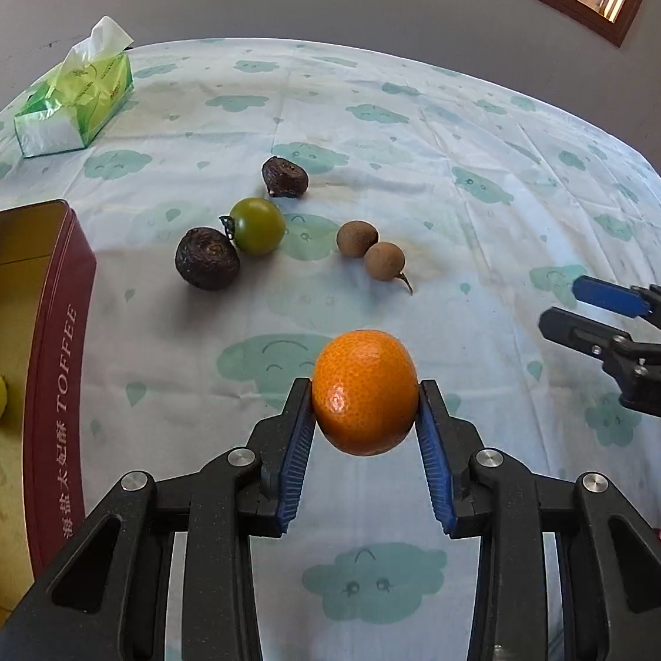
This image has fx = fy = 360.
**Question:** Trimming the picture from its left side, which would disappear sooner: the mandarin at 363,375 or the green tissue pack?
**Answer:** the green tissue pack

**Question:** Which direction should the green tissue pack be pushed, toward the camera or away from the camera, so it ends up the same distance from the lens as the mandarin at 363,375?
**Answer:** toward the camera

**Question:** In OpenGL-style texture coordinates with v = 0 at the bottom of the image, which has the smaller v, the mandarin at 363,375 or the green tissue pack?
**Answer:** the mandarin

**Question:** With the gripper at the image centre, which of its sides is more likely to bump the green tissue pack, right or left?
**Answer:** left

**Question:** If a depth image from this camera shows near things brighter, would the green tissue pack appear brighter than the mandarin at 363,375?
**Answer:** no

